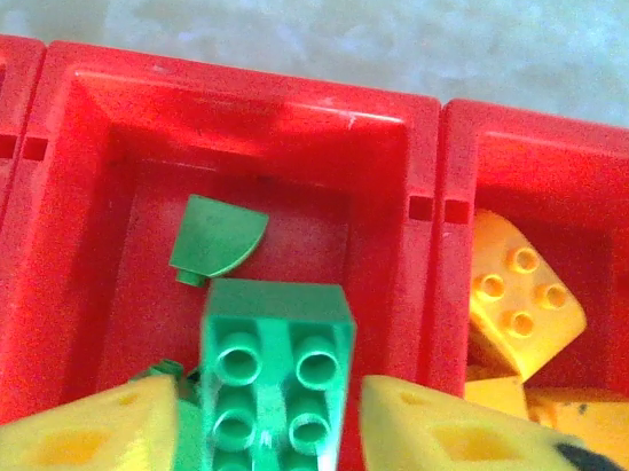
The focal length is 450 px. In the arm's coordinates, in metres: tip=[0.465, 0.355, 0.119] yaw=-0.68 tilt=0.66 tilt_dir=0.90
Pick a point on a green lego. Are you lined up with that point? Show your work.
Green lego: at (277, 338)
Going straight down, the gripper lands at: (269, 398)
Error right in the image ~ 0.001 m
Error up in the image ~ 0.013 m
Image right, in the arm's axes = (cos(yaw), sin(yaw)) = (cos(-0.68), sin(-0.68)) = (0.778, -0.629)
Image up, in the arm's axes = (-sin(yaw), cos(yaw)) = (0.629, 0.778)
Move = error right * image right + error up * image up = 0.001 * (0.778, -0.629) + 0.013 * (0.629, 0.778) = (0.009, 0.009) m
Target = tip + move = (0.465, 0.355) + (0.009, 0.009) = (0.474, 0.364) m
Length of the move = sqrt(0.009**2 + 0.009**2) = 0.013 m
Lined up (within 0.02 m)? 0.013 < 0.02, so yes
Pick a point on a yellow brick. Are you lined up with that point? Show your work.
Yellow brick: at (526, 315)
Going straight down, the gripper lands at: (269, 398)
Error right in the image ~ 0.091 m
Error up in the image ~ 0.018 m
Image right, in the arm's axes = (cos(yaw), sin(yaw)) = (cos(-0.68), sin(-0.68)) = (0.778, -0.629)
Image up, in the arm's axes = (-sin(yaw), cos(yaw)) = (0.629, 0.778)
Move = error right * image right + error up * image up = 0.091 * (0.778, -0.629) + 0.018 * (0.629, 0.778) = (0.082, -0.043) m
Target = tip + move = (0.465, 0.355) + (0.082, -0.043) = (0.547, 0.312) m
Length of the move = sqrt(0.082**2 + (-0.043)**2) = 0.093 m
Lined up (within 0.02 m)? 0.093 >= 0.02, so no
